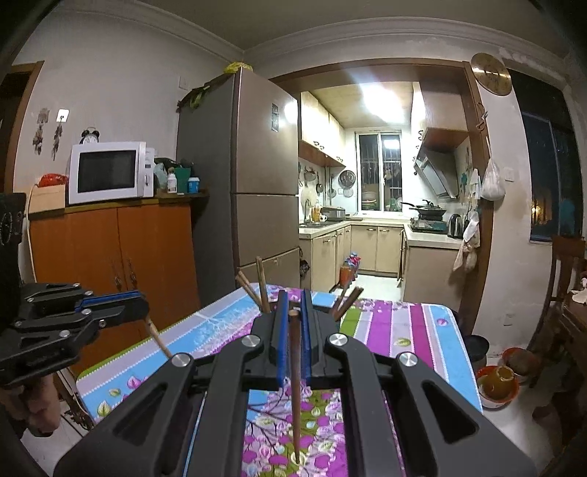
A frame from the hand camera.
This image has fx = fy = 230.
Input: what depth is the orange cabinet located at (110, 257) at
[millimeters] Reply in plain English.
Output: The orange cabinet located at (110, 257) appears at a camera distance of 683 mm.
Input: Which one is less deep in the scene, the fridge located at (257, 191) or pixel (440, 200)? Reply in plain English.
Output: Of the fridge located at (257, 191) and pixel (440, 200), nearest the camera position is the fridge located at (257, 191).
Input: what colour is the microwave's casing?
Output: white
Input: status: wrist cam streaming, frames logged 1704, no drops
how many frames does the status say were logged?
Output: The status says 1704 frames were logged.
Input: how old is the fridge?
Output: can't tell from a photo
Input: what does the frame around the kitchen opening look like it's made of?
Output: It looks like it's made of brown wood.
Input: With pixel (366, 315) as zero, what's the depth of pixel (213, 142) in millimeters? Reply in plain English.
Output: Relative to the camera, pixel (213, 142) is deeper than pixel (366, 315) by 424 mm.
